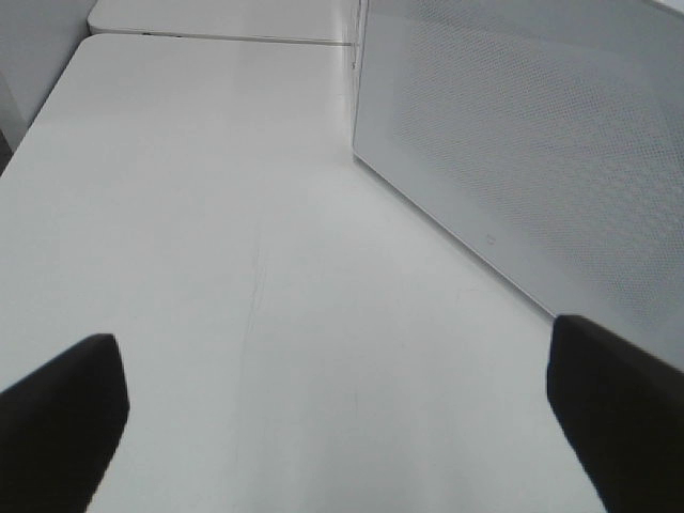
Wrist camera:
Prompt: Please compute the straight-line distance between the tabletop at (x=213, y=213) and the door at (x=513, y=127).
a) 28 centimetres
b) 50 centimetres
Response: a)

Prompt: Measure the straight-line distance from the spot at (x=497, y=297) to the spot at (x=408, y=93).
a) 30 centimetres
b) 19 centimetres
Response: b)

Prompt: Tell me how far into the scene the spot at (x=556, y=212) sits, measured from the camera.
a) 126 centimetres
b) 70 centimetres
c) 229 centimetres
d) 39 centimetres
Response: d)

